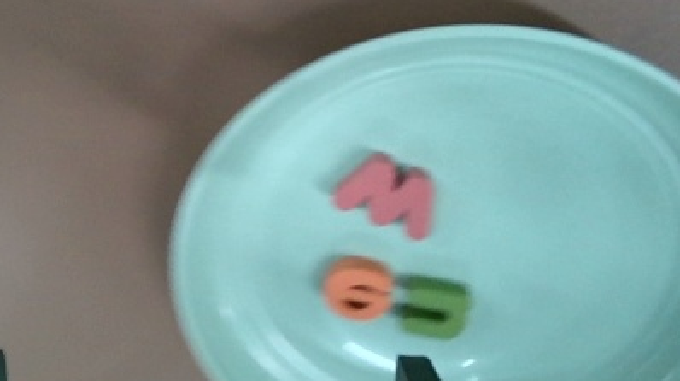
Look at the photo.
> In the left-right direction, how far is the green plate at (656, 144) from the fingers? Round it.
14 cm to the right
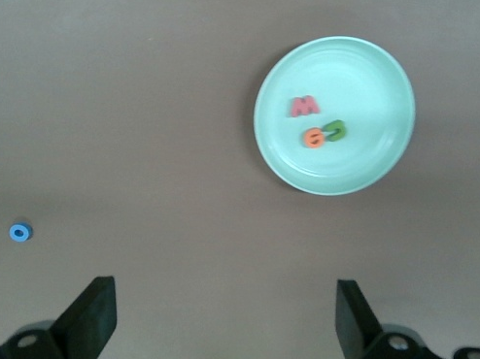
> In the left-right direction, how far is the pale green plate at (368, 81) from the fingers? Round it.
16 cm to the right
